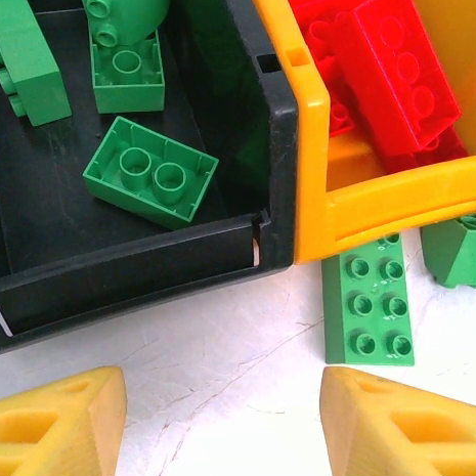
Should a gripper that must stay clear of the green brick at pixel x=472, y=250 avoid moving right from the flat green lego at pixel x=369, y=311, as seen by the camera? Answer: yes
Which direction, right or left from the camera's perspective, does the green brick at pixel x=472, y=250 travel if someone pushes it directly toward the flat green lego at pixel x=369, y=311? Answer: left
